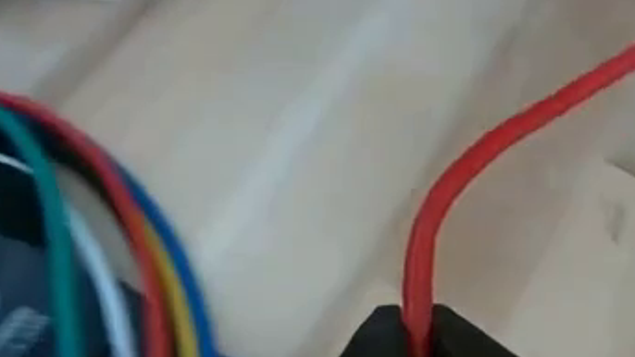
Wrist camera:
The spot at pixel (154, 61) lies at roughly 8.4in from the camera.
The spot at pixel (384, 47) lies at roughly 8.9in from the camera.
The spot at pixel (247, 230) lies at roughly 7.4in from the camera.
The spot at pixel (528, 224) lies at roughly 7.7in from the camera.
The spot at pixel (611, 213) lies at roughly 7.9in from the camera.
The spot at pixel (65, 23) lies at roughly 8.6in from the camera.
